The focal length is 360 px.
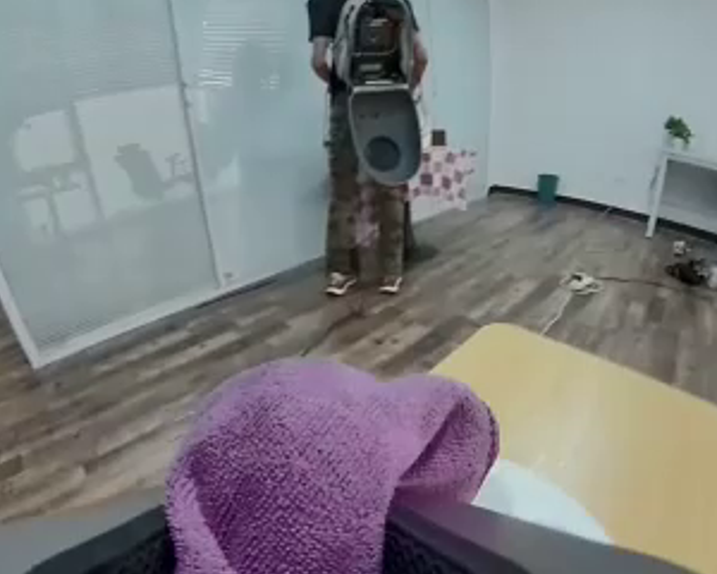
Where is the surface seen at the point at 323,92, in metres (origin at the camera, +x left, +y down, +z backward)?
(0.190, -1.270, -2.222)

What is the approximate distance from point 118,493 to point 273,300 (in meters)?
1.306

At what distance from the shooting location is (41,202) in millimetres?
1247

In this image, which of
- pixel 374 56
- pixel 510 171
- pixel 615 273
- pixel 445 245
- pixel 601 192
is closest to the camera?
pixel 374 56

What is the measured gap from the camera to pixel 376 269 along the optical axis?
212.1 centimetres

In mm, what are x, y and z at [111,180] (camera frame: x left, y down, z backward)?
(1168, -541, -1465)

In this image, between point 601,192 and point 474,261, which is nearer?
point 474,261

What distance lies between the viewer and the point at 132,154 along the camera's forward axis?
4.949 feet

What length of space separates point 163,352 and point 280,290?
0.788m

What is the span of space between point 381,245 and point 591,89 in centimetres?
303.2

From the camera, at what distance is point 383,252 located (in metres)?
2.016

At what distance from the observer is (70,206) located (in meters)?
1.352

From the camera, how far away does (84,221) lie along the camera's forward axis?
1416mm

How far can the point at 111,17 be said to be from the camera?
123.7cm

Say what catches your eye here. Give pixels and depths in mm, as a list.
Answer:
- plate [550, 501]: 149 mm
- purple cloth [311, 527]: 60 mm
- person [342, 173]: 1841 mm

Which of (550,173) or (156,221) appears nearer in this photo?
(156,221)

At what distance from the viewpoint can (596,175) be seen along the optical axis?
3.490 metres

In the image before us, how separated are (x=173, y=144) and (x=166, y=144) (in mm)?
38
